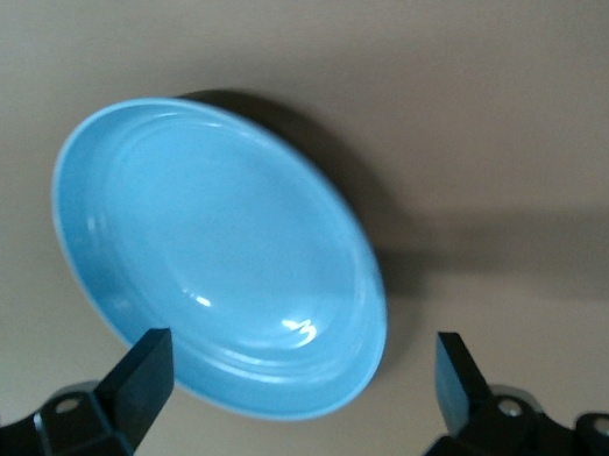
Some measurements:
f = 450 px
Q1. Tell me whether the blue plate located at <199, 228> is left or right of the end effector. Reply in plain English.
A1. Left, no doubt.

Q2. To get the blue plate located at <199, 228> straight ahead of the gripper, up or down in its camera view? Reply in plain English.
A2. That's a move up.

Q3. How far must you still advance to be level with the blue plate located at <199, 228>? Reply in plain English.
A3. 8.7 centimetres ahead.

